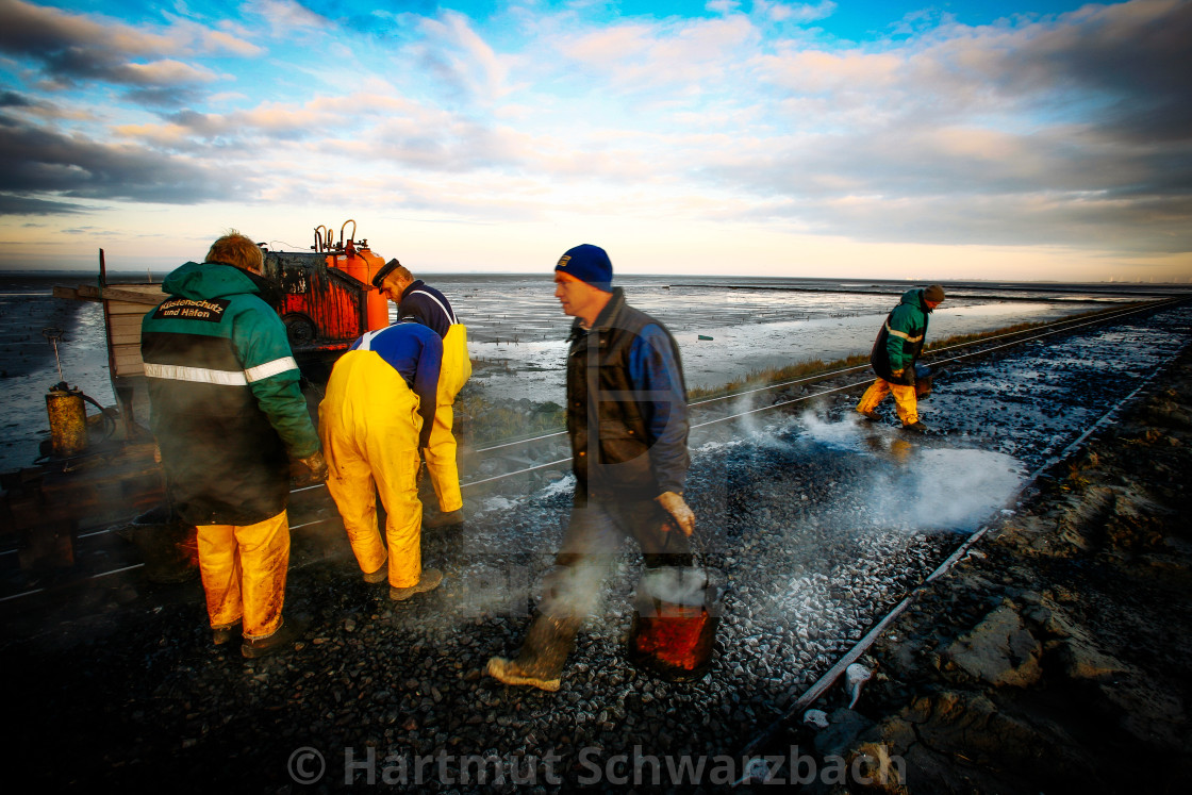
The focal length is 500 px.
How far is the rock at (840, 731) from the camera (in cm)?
233.8
